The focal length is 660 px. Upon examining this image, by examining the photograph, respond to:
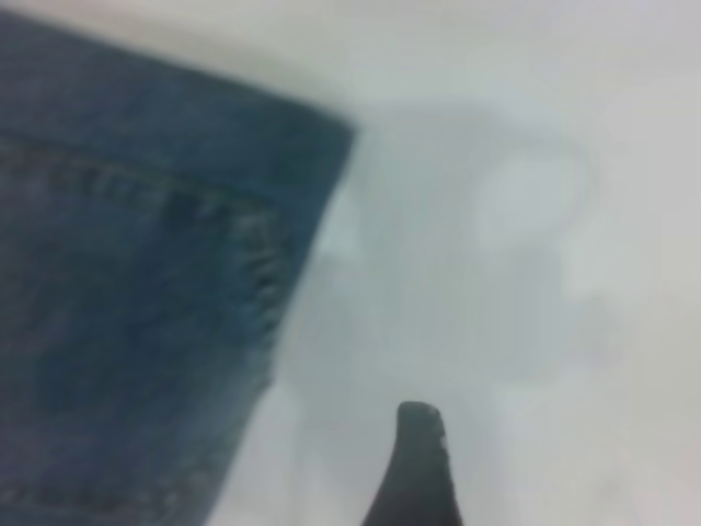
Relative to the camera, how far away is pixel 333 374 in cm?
27.5

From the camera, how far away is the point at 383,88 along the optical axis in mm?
258

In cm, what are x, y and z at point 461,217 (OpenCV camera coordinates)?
(4.8, -2.1, 27.4)

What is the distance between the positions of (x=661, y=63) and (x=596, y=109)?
0.102 feet

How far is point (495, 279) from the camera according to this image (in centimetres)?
28.2

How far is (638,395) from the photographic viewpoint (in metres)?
0.298

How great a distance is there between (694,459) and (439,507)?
26.4cm

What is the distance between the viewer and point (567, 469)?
0.979ft

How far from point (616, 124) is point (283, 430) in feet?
0.604

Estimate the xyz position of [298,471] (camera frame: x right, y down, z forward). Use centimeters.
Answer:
(-1.9, 8.3, 27.4)

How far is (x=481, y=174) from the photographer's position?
0.273 m

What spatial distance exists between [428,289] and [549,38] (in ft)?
0.358

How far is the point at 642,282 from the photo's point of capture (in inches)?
11.45

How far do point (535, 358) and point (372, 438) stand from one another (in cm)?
7.8

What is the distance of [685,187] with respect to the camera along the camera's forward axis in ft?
0.930

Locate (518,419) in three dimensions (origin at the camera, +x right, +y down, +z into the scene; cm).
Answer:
(7.6, 6.6, 29.2)

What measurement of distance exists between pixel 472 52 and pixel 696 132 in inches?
4.01

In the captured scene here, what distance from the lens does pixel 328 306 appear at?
0.270m
